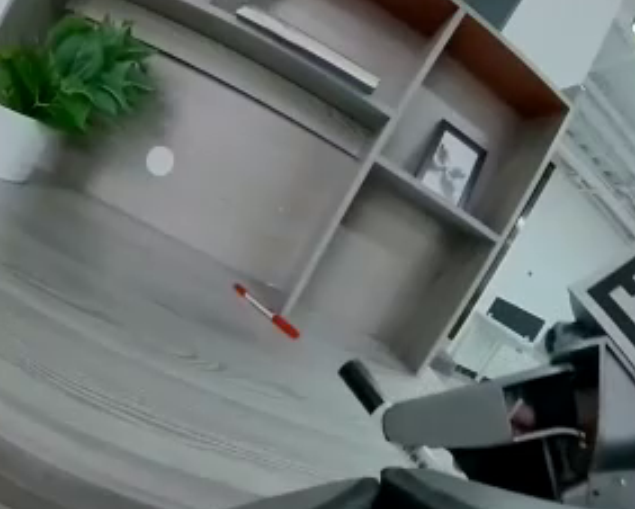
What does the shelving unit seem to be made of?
Wood or wood-effect board
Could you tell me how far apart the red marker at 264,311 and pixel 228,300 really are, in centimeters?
5.4
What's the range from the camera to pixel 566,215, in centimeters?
331.4
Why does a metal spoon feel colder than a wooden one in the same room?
Metal conducts heat away from your hand faster than wood does.
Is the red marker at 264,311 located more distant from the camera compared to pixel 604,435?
Yes.
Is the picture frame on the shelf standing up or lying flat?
The picture frame is standing up, leaning back a little.
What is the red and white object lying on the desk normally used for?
Writing or drawing
